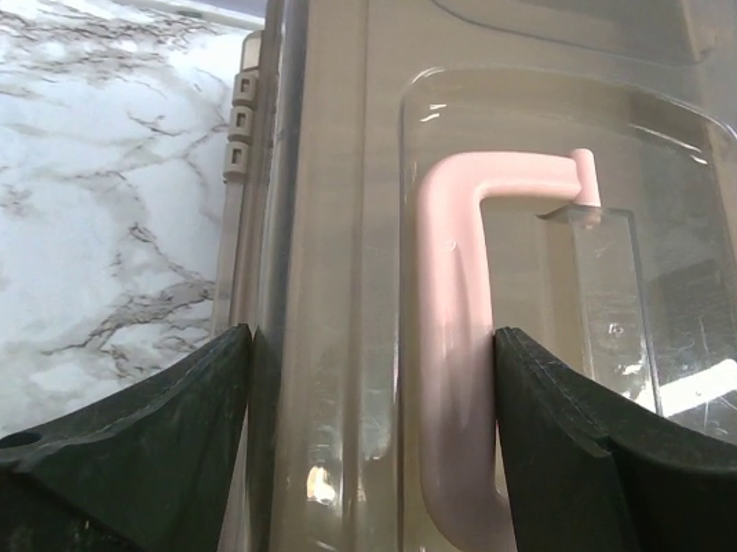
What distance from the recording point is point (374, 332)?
0.135 m

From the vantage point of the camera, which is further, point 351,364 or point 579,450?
point 351,364

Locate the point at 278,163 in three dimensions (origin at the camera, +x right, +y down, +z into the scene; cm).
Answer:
(-2.4, -3.1, 14.9)

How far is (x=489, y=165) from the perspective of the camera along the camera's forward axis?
15.7 cm

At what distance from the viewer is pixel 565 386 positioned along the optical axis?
0.097 meters

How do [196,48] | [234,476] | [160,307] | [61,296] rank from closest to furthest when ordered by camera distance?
[234,476] < [61,296] < [160,307] < [196,48]

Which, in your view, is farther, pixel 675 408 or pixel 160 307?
pixel 160 307

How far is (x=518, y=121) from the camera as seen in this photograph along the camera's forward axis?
6.77 inches

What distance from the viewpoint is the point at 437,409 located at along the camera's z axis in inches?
5.27

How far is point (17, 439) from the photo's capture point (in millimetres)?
81

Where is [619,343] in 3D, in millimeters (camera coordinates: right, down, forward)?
(76, 20, 158)

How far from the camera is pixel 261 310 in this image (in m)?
0.138

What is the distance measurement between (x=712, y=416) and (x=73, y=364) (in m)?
0.283

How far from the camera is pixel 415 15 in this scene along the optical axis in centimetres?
17.1

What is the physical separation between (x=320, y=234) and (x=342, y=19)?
7.1cm

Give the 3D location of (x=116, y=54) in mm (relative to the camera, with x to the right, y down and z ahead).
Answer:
(-154, -135, 336)

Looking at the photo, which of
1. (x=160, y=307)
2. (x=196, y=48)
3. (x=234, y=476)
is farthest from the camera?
(x=196, y=48)

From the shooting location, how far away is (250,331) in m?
0.147

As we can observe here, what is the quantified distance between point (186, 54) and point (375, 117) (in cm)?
25.8

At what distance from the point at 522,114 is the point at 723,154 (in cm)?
8.2

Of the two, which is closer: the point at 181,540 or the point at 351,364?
the point at 181,540

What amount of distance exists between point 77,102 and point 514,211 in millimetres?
273

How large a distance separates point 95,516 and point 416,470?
7.9 cm
